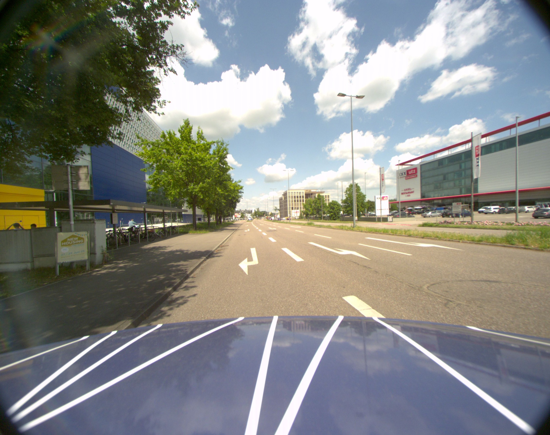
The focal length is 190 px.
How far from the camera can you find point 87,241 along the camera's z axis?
20.7 ft

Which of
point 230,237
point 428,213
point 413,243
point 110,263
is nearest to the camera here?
point 110,263

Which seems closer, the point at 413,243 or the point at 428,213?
the point at 413,243

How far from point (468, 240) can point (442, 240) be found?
945 millimetres

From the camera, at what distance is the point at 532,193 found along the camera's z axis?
59.1 m

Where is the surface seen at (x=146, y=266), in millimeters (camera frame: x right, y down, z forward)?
(-4720, 1704, 7011)

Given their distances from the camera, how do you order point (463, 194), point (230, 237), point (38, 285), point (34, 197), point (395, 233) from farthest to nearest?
point (463, 194) → point (34, 197) → point (230, 237) → point (395, 233) → point (38, 285)

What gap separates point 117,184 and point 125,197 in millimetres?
3244

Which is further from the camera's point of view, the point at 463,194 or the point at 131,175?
the point at 463,194

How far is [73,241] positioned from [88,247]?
67cm

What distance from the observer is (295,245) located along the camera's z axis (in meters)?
10.7

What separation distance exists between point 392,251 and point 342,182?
51.6 metres

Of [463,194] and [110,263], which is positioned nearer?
[110,263]

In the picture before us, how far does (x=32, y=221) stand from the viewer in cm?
2092

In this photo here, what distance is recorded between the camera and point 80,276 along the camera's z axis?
5879 millimetres

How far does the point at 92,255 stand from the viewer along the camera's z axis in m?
6.62

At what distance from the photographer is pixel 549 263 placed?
5.05 metres

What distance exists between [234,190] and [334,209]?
43.3m

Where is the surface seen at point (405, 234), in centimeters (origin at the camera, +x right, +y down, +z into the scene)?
(747, 86, 1114)

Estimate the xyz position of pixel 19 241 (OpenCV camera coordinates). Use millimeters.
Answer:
(-8300, 693, 6244)

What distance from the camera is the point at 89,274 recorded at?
6.00 metres

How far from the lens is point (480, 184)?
7220 centimetres

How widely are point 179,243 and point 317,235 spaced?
34.1ft
